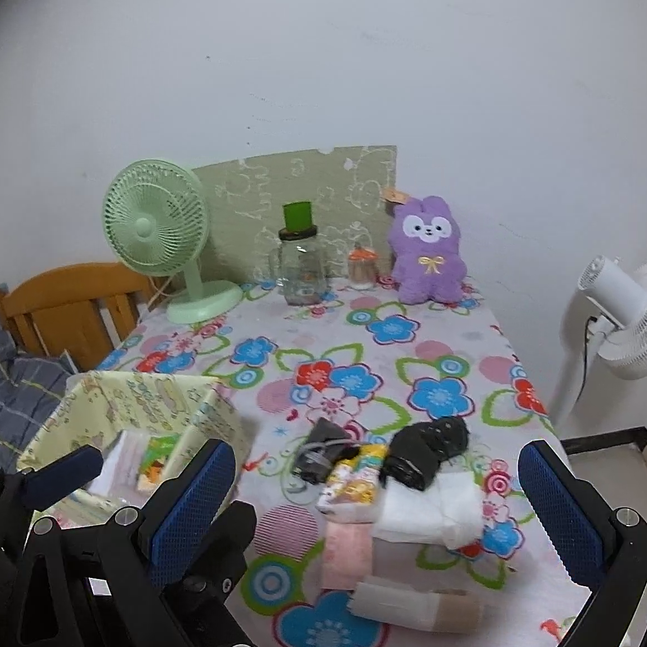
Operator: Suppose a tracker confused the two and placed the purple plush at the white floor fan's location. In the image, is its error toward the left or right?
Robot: Right.
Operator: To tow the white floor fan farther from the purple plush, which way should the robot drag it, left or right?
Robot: Right.
